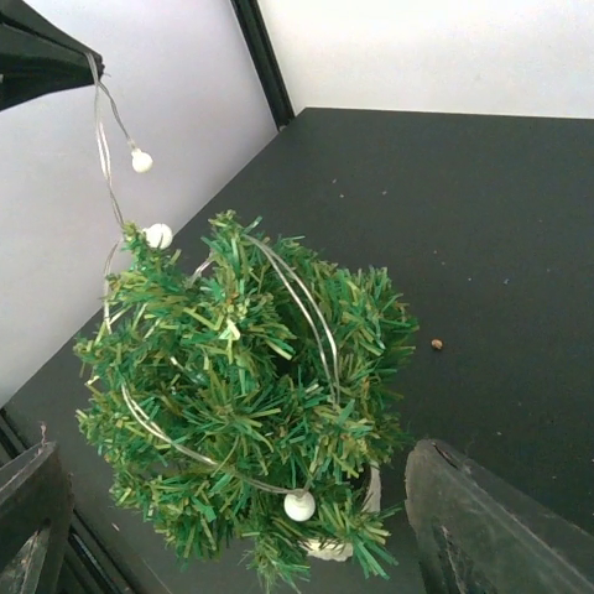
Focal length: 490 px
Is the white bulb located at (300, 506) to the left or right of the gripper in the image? Right.
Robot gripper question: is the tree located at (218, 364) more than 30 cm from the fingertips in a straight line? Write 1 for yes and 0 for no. 0
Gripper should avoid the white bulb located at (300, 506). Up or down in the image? Up.
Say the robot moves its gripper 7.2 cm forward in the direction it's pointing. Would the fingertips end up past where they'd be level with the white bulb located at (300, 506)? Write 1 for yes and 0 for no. 0
